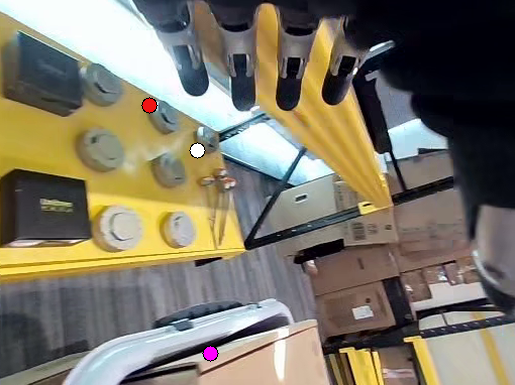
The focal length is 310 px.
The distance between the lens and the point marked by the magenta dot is 28.3cm.
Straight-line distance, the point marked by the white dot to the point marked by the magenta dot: 70.2cm.
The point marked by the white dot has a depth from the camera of 91.9cm.
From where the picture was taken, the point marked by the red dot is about 81.8cm away.
